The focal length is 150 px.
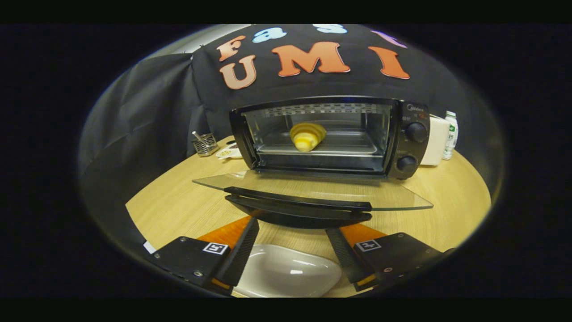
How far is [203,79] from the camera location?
786 mm

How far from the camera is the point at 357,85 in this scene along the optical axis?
0.553m

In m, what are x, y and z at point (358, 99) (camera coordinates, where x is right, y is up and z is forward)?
(0.104, 0.116, 0.181)

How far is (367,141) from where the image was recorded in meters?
0.279

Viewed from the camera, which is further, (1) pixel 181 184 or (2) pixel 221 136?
(2) pixel 221 136

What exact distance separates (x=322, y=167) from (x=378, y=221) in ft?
0.538

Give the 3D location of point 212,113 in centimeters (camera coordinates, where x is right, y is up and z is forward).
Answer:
(-62.1, 49.8, 99.4)

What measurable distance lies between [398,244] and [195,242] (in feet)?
0.458

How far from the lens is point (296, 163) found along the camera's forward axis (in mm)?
308

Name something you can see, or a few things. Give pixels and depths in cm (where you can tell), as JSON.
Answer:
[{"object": "wooden table", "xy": [178, 205], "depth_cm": 29.9}, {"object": "metal tray", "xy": [348, 142], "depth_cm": 28.8}, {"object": "small wire basket", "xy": [204, 144]}, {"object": "small patterned plate", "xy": [229, 154], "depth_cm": 48.8}, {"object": "small bottle", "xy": [450, 134]}, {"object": "black toaster oven", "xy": [409, 134], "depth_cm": 16.7}]

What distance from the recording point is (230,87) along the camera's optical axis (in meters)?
0.797

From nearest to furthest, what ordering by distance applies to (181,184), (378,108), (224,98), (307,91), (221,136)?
(378,108) < (181,184) < (307,91) < (224,98) < (221,136)

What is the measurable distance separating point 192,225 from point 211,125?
111.1 cm

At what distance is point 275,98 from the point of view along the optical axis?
76.4 centimetres

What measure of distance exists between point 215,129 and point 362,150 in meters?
1.192

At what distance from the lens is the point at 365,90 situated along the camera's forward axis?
1.811 feet

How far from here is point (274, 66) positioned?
623 millimetres

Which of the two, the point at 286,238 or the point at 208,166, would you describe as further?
the point at 208,166
